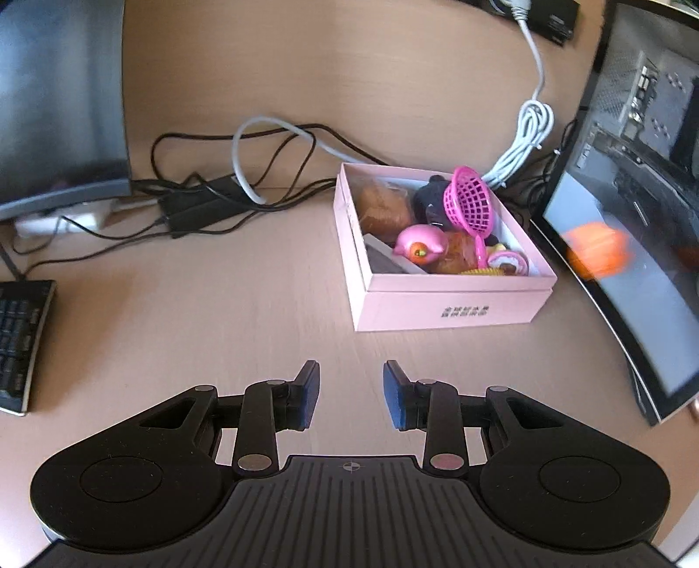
If a robot asked for the item further right, in the camera's view, chose wrongly, which did it take, the pink bird or the orange toy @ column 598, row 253?
The pink bird.
To look directly at the orange toy, should a person facing the camera head-on turn right or left?
Left.
